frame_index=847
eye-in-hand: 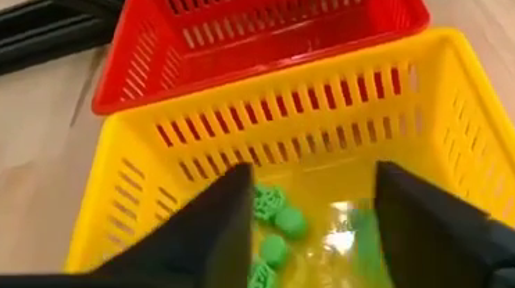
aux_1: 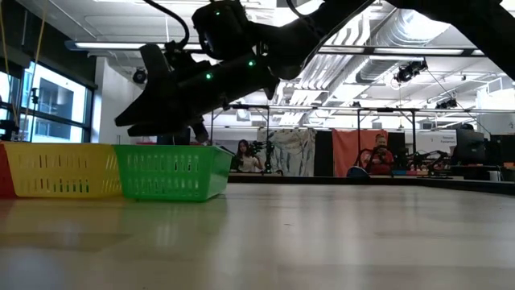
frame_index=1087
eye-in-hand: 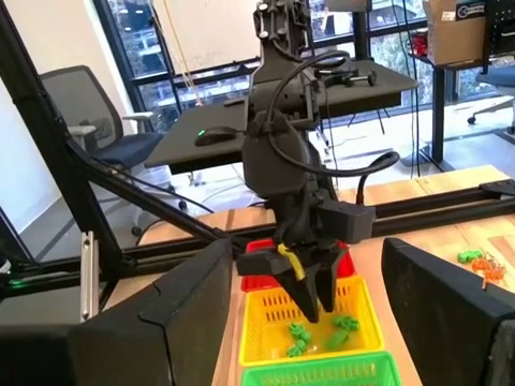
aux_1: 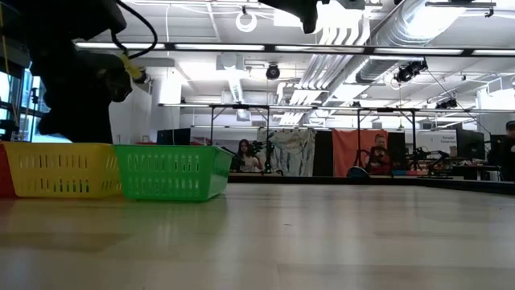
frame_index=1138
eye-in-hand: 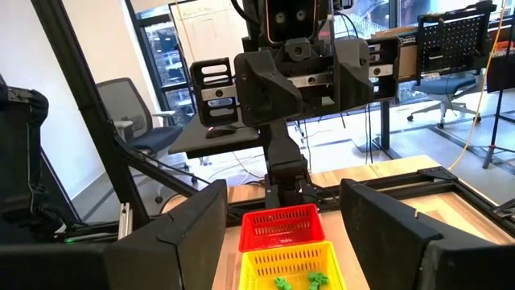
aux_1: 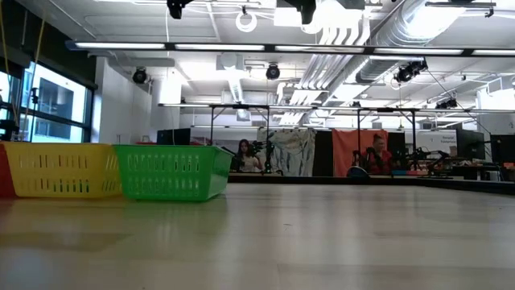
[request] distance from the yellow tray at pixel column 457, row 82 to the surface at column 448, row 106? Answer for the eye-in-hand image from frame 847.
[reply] 13 mm
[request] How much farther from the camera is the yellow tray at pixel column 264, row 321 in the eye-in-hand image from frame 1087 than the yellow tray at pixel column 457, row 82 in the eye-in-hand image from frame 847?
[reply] 299 mm
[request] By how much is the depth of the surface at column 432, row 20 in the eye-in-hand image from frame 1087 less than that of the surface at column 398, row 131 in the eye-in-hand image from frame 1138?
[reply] 1014 mm
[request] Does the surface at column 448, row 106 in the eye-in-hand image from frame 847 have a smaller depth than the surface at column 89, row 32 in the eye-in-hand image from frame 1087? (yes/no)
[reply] yes
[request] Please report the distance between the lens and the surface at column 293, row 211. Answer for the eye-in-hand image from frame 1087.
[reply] 359 mm
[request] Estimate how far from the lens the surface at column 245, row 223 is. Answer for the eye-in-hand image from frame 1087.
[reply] 723 mm
